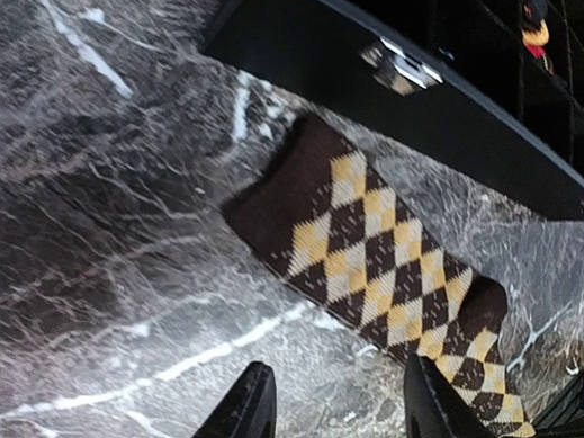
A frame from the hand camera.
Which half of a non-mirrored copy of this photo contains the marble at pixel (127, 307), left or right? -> Left.
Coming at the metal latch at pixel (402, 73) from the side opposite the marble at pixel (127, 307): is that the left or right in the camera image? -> Right.
